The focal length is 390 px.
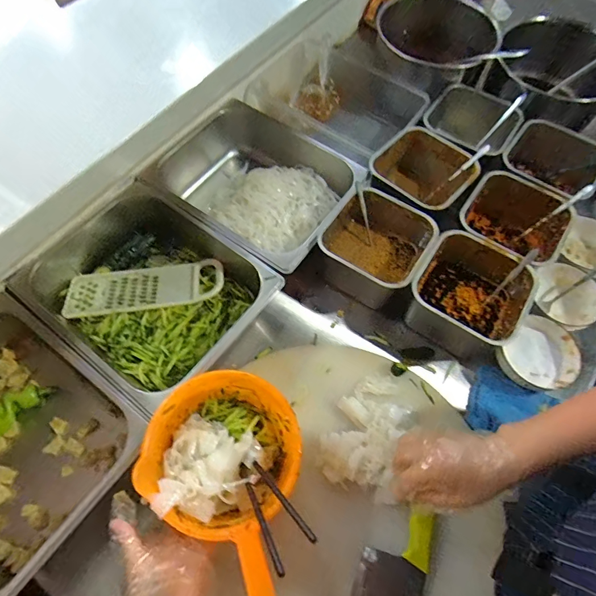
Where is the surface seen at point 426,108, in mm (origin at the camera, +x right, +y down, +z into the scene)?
(273, -403, 824)

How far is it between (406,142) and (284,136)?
0.228 m

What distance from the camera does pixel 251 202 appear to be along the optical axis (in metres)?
0.705

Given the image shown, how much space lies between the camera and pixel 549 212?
68.8 cm

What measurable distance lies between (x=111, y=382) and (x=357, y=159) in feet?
1.816

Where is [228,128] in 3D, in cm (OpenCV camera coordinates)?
(-14.1, -34.1, 78.3)

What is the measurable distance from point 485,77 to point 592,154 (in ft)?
0.851

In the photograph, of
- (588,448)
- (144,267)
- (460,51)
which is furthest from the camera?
(460,51)

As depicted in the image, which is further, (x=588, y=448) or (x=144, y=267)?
(x=144, y=267)

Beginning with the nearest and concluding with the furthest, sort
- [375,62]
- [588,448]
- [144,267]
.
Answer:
[588,448] < [144,267] < [375,62]

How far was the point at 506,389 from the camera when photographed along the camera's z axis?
23.95 inches

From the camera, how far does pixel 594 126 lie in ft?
2.647

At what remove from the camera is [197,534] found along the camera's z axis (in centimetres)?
43.0

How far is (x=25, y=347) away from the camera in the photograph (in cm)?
62.9

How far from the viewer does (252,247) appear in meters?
0.611

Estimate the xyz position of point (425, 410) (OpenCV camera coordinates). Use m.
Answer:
(0.190, 0.168, 0.586)

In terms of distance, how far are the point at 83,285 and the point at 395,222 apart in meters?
0.534

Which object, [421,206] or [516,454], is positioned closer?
[516,454]

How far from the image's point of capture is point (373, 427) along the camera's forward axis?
0.546 m

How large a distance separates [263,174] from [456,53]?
0.710 metres

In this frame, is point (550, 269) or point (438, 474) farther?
point (550, 269)

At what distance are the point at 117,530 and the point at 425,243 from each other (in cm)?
57.6

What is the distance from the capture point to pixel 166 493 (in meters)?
0.444
